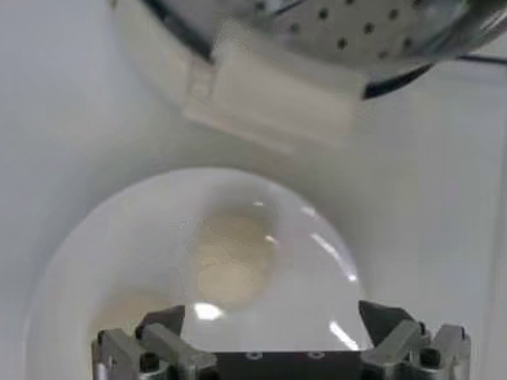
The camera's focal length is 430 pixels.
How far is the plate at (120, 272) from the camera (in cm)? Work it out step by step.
Physical span ≈ 28.8 cm
Opposite edges: (25, 349), (335, 233)
Span in pixels = √((335 − 25)² + (349 − 233)²) = 331 px
Depth = focal length × physical span ÷ span in pixels = 430 × 28.8 ÷ 331 = 37.4 cm
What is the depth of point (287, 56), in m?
0.22
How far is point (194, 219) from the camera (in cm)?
39.0
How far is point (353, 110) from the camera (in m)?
0.23
